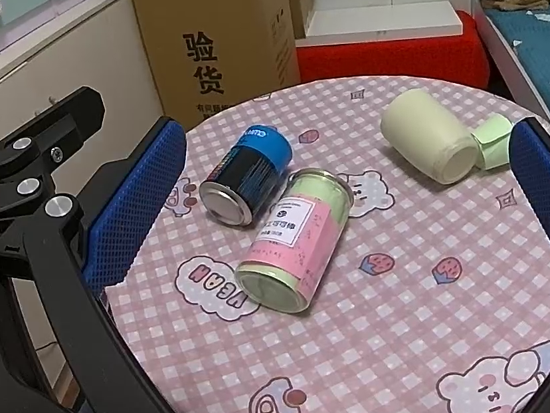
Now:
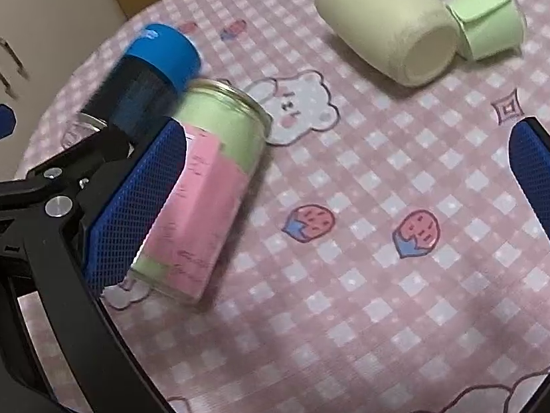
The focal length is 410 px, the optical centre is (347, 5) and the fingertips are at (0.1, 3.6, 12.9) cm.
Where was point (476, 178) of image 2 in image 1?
[485, 239]
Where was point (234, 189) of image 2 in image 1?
[333, 241]
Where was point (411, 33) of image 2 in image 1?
[450, 150]
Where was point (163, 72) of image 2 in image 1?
[271, 160]
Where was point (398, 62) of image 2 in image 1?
[439, 168]
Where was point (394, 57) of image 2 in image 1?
[437, 165]
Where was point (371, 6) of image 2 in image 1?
[424, 131]
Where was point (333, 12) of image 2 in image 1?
[395, 133]
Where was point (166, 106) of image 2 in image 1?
[270, 185]
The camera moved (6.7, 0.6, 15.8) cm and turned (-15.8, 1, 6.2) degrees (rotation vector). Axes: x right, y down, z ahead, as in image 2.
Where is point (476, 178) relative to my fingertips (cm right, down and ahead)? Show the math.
In image 1: (485, 239)
Lens distortion: too large to triangulate
Estimated depth ~ 23.2 cm
Right of the camera ~ 8.1 cm
Down from the camera ~ 10.9 cm
Offset = (right, down, depth) - fingertips = (8.1, 10.9, 23.2) - (0.1, 3.6, 12.9) = (8.0, 7.3, 10.3) cm
Between the fingers? no
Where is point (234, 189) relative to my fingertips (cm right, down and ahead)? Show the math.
In image 1: (333, 241)
Lens distortion: too large to triangulate
Estimated depth ~ 22.0 cm
Right of the camera ~ -6.7 cm
Down from the camera ~ 11.0 cm
Offset = (right, down, depth) - fingertips = (-6.7, 11.0, 22.0) - (0.1, 3.6, 12.9) = (-6.8, 7.4, 9.1) cm
Between the fingers? no
